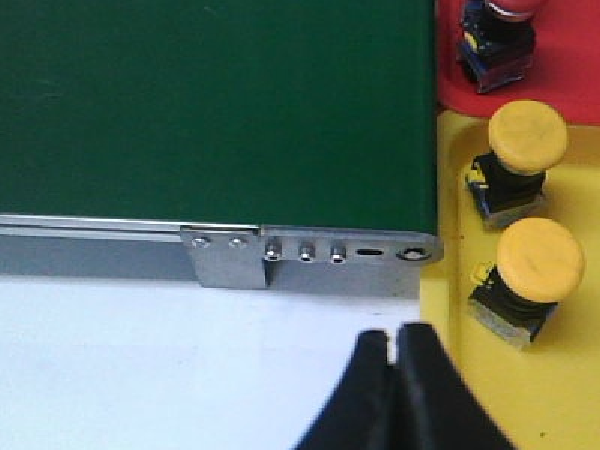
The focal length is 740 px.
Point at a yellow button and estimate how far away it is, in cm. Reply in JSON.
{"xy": [540, 261], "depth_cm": 30.9}
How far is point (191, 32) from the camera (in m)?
0.361
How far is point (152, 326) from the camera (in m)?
0.363
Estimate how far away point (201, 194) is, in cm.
32.1
